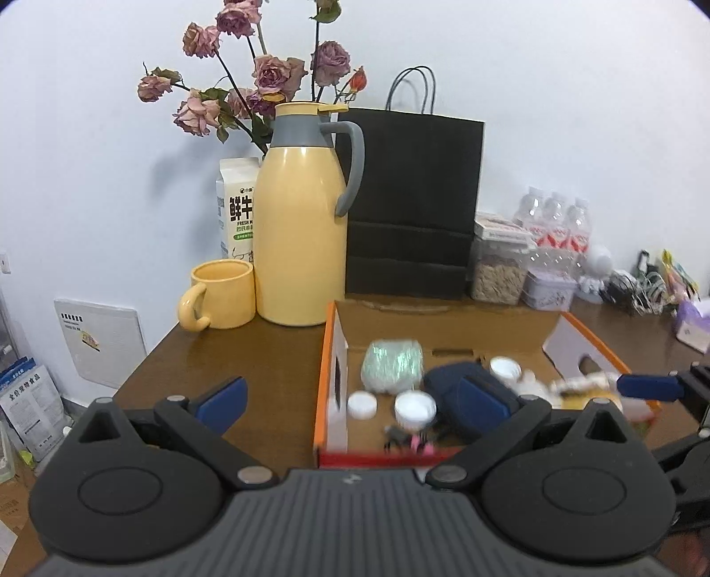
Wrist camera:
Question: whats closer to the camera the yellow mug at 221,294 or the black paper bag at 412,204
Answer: the yellow mug

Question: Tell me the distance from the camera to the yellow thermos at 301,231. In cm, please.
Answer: 42.2 cm

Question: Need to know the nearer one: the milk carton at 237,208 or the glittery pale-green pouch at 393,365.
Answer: the glittery pale-green pouch

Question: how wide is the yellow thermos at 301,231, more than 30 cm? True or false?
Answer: false

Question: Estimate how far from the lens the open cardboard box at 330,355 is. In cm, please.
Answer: 29.3 cm

